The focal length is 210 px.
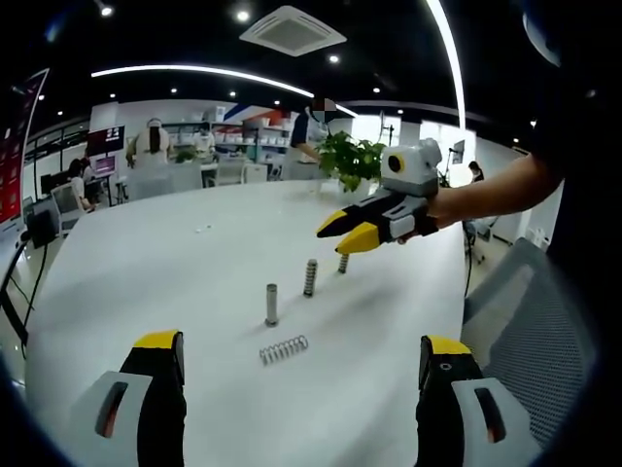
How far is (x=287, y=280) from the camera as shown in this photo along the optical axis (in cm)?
32.5

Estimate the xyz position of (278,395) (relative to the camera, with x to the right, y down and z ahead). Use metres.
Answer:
(-0.027, 0.142, 0.149)

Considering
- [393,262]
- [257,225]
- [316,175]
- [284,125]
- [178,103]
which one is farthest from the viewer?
[284,125]

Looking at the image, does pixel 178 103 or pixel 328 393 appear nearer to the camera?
pixel 328 393

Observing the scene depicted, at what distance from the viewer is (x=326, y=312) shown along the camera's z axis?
0.867ft

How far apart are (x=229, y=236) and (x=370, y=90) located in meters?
5.057

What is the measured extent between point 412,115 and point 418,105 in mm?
423

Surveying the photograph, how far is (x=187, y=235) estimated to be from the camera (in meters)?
0.442

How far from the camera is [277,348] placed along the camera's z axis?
201 mm

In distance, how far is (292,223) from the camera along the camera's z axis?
58.8 cm

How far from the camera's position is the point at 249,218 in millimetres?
596

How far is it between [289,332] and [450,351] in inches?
7.33

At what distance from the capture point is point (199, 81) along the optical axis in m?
3.020

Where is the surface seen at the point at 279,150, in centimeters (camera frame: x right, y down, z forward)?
(-70.8, -222.8, 469.2)

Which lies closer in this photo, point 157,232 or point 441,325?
point 441,325

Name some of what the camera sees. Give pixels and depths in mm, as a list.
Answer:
- spring (283, 350): 200 mm
- bare pin (271, 304): 220 mm

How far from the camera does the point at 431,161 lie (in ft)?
0.694

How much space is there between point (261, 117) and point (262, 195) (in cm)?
453.6
